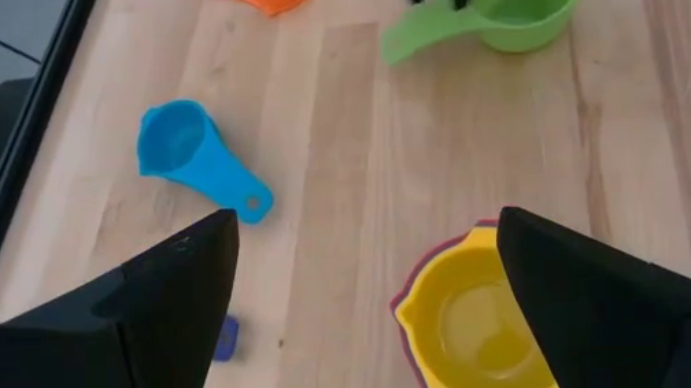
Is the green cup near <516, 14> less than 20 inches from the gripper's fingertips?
Yes
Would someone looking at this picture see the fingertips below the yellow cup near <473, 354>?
No.
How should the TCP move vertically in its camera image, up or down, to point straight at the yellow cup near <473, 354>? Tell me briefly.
Nudge it down.
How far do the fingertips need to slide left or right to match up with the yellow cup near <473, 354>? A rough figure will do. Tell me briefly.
It comes to 3 inches right.
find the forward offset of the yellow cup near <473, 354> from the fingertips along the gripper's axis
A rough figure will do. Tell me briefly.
4 inches in the pointing direction.
